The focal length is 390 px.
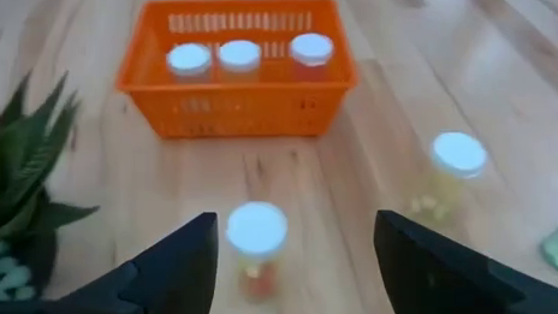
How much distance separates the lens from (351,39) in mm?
377

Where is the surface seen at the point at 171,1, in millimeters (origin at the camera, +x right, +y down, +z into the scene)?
(-86, -124, 307)

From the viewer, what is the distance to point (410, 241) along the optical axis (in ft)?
0.278

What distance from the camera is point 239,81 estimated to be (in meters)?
0.253

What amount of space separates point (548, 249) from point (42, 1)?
1.665 ft

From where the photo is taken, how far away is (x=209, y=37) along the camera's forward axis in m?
0.327

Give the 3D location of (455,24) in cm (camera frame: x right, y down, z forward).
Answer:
(17.7, -13.3, 39.7)

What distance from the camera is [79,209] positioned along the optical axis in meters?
0.163

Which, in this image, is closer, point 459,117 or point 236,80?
point 236,80

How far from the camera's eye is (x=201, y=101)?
0.823 feet

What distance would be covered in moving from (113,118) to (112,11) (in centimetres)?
16.8

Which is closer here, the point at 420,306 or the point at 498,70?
the point at 420,306

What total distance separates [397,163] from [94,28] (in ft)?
1.044

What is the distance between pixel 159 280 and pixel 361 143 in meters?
0.238

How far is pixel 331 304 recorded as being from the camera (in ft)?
0.690

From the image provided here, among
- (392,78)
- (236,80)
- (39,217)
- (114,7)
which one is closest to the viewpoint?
(39,217)

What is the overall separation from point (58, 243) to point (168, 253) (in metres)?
0.191

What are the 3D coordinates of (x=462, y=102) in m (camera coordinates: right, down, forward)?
(0.148, -0.044, 0.320)

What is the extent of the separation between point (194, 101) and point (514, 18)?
35.0cm

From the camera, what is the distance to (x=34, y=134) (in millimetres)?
158

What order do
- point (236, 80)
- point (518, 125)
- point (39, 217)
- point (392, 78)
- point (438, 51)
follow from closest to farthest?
point (39, 217), point (236, 80), point (518, 125), point (392, 78), point (438, 51)

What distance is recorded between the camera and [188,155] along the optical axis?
0.277 m

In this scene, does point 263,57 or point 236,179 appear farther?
point 263,57
